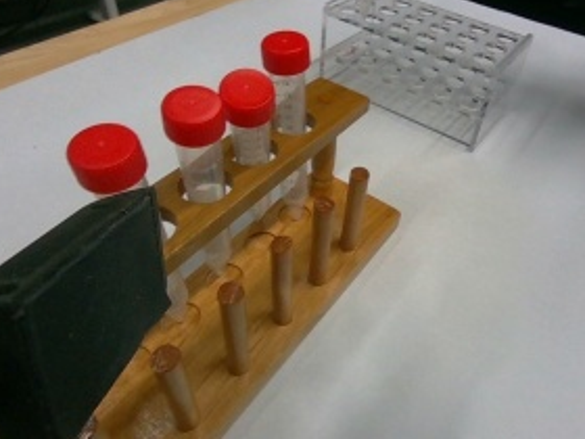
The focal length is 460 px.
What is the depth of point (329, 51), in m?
0.392
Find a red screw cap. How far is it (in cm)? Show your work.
Position in the image: (103, 151)
Opposite edges: (75, 174), (138, 142)
Apparent span = sqrt((138 - 75)^2 + (174 - 142)^2) = 71 px
Physical span ≈ 1.9 cm
Distance from the camera = focal length * physical span / apparent span = 460 * 1.9 / 71 = 12.3 cm
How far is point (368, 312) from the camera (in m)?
0.251
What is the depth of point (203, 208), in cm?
18.2
